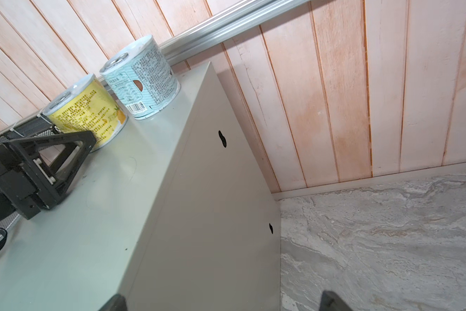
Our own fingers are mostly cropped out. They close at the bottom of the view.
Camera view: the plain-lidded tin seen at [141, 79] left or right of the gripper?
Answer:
Left
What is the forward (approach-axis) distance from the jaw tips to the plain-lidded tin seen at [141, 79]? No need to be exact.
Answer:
22 cm
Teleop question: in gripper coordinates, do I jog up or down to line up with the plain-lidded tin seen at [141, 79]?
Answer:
Up
